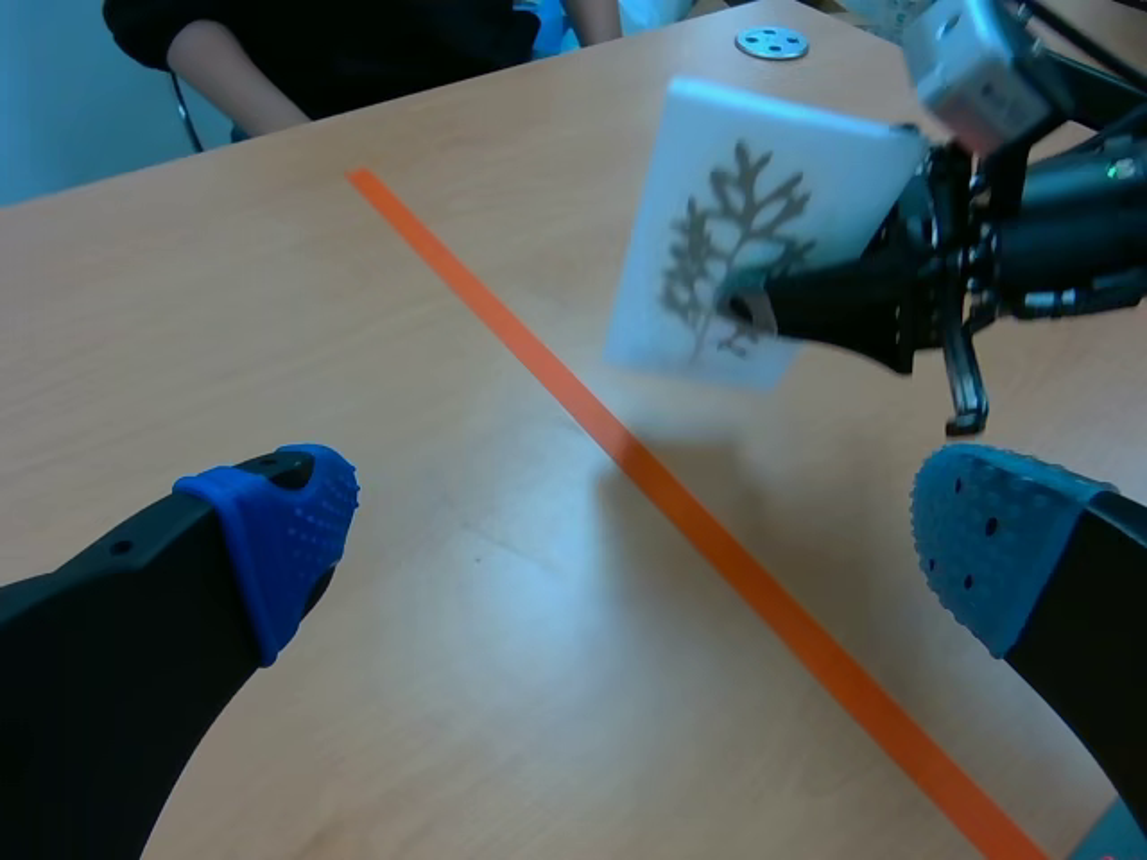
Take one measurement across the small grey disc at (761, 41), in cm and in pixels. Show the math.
Actual span ≈ 7.2 cm
Opposite edges: (737, 39), (807, 46)
Span in the image = √((807 - 737)² + (46 - 39)²) = 70 px
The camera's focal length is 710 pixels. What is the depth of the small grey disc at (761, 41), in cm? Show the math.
Distance from the camera = focal length · actual span / span in the image = 710 · 7.2 / 70 = 73.0 cm
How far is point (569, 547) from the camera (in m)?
0.349
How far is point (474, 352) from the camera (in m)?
0.431
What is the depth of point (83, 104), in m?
0.888
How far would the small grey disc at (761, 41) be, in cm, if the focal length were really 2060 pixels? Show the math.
Distance from the camera = focal length · actual span / span in the image = 2060 · 7.2 / 70 = 211.9 cm
